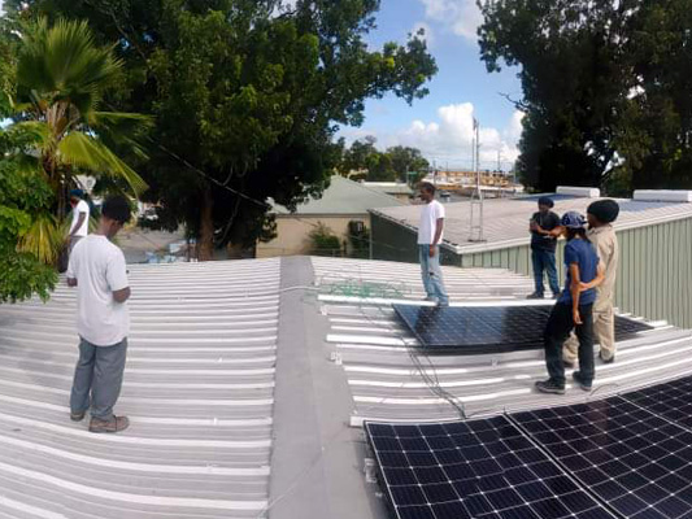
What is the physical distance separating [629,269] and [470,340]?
30.4ft

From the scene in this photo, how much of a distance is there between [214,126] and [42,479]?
578 inches

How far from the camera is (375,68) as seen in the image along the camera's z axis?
20902 mm

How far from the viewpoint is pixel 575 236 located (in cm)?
491

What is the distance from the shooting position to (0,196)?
5.74 m

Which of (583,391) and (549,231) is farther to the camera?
(549,231)

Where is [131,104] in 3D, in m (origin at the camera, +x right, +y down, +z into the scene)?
(-6.24, -4.66, 20.21)

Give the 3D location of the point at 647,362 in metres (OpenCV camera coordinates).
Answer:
(2.88, 1.00, 5.55)

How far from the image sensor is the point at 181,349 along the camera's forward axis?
229 inches

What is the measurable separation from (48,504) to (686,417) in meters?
3.81

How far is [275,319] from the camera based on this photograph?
6629 millimetres

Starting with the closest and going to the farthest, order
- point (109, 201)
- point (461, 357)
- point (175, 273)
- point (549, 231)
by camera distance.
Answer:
point (109, 201) → point (461, 357) → point (549, 231) → point (175, 273)

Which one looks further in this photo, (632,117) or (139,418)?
(632,117)

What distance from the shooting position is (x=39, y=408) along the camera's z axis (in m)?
4.69

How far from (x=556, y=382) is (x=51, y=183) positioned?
6.89 meters

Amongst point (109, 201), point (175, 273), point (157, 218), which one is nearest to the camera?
point (109, 201)

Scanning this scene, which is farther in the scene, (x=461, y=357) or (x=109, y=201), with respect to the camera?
(x=461, y=357)

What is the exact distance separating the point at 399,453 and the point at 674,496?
1419 mm

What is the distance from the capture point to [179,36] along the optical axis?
1824 cm

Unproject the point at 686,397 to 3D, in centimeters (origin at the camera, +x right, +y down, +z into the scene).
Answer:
(259, 106, 437)

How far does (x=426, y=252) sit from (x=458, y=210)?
11.3 meters

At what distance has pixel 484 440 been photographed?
356 cm

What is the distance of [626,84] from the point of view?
27722 mm
